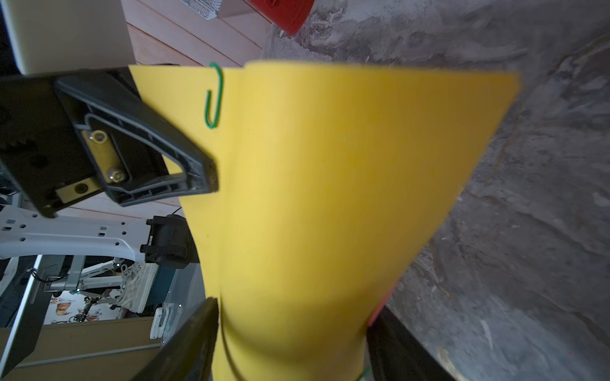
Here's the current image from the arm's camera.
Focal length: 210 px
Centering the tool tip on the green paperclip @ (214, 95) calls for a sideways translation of 0.028 metres left.
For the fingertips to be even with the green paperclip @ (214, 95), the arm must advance 0.016 metres.
